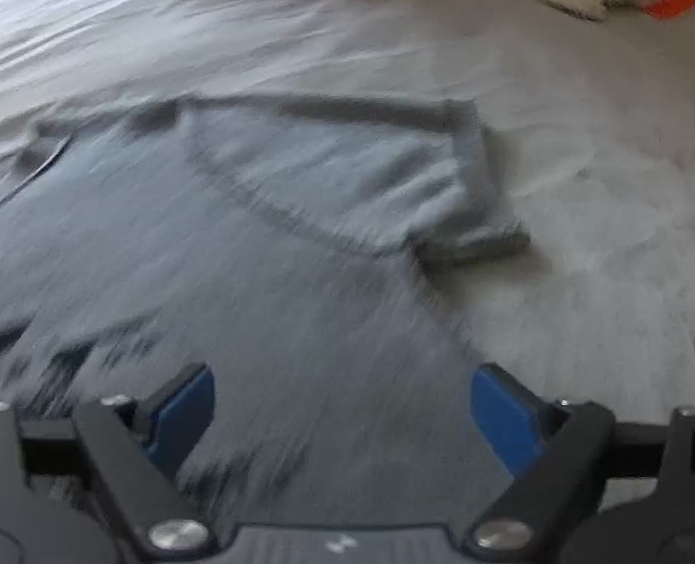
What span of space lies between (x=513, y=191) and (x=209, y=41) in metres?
0.280

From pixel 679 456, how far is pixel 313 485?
11.8cm

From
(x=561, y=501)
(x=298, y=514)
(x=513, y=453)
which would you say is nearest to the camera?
(x=561, y=501)

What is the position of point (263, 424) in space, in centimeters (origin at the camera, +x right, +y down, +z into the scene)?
(-2.8, 4.9, 18.3)

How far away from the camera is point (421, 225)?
9.89 inches

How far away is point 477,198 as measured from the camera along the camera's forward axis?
0.878 ft

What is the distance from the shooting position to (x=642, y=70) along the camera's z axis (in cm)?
37.8

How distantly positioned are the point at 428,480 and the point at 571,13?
448 millimetres

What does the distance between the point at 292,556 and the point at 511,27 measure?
45.6 cm

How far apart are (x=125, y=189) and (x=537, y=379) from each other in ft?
0.729

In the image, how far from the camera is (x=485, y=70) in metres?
0.370

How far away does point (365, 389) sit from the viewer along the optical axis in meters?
0.195

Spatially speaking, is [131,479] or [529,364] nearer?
[131,479]

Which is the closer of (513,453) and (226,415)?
(513,453)

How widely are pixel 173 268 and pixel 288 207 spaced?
0.209 ft

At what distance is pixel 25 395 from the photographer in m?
0.188

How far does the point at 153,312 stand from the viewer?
21.7 centimetres

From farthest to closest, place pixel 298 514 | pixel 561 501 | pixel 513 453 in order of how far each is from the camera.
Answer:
pixel 298 514 > pixel 513 453 > pixel 561 501

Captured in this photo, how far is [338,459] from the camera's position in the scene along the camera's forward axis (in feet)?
0.576

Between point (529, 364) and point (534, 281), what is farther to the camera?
point (534, 281)

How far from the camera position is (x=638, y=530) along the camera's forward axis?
0.200ft

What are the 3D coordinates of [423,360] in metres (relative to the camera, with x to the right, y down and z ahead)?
(0.028, 0.029, 0.204)

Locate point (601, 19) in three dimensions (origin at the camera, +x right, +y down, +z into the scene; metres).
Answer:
(0.239, -0.240, 0.436)
